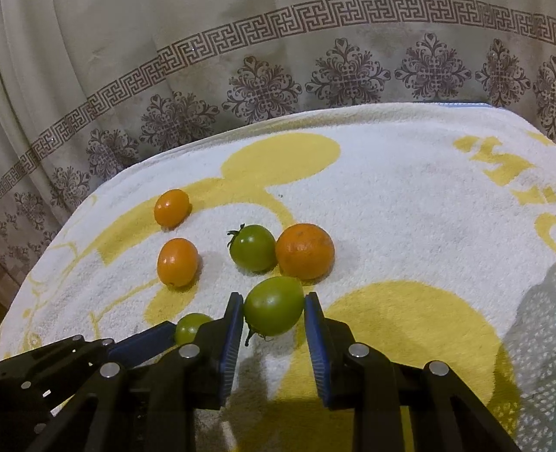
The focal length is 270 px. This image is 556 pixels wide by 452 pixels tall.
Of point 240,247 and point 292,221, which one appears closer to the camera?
point 240,247

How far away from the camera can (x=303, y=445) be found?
10.1cm

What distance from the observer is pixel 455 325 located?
0.120m

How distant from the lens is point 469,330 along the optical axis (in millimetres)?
114

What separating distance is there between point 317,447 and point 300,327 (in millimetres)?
75

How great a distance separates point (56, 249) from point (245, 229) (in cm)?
36.7

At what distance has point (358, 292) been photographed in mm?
161

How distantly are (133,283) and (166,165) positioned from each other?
231 millimetres

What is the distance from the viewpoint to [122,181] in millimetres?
406

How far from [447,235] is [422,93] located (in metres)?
0.351

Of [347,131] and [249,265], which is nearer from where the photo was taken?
[249,265]

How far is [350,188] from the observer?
235mm

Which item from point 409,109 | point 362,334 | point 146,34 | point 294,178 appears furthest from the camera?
point 146,34

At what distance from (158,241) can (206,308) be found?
0.373ft

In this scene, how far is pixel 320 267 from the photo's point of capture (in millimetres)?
167

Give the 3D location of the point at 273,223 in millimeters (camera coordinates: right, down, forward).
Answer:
(-4, -2, 229)

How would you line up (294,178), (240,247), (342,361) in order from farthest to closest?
(294,178)
(240,247)
(342,361)

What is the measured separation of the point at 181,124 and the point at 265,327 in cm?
47.0

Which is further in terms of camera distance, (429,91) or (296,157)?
(429,91)

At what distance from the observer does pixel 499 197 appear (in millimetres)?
164

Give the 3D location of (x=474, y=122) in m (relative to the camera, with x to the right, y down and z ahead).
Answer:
(0.244, -0.130, 0.245)

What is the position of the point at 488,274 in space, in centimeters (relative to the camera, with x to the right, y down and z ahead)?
(13.7, 3.0, 13.1)

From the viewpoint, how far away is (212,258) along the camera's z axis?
0.220m
